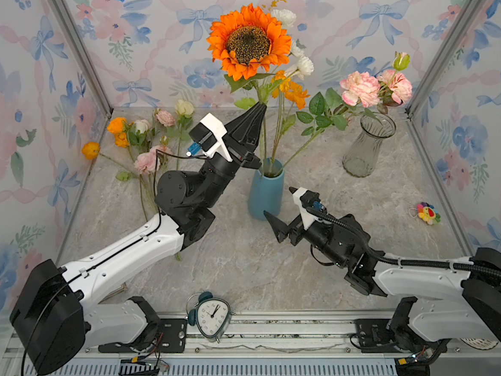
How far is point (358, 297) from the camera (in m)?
0.819
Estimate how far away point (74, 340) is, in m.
0.440
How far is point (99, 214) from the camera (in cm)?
96.2
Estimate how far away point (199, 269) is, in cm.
85.9
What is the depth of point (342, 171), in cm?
106.0
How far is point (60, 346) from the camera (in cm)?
42.1
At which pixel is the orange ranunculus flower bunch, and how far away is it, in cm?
(116, 125), 111.8 cm
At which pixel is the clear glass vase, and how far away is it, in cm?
(359, 158), 106.5 cm
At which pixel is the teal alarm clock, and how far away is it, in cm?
(212, 315), 75.3 cm
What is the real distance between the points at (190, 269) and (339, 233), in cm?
43.6
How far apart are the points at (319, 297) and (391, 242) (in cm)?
26.9
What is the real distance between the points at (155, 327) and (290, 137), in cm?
72.6
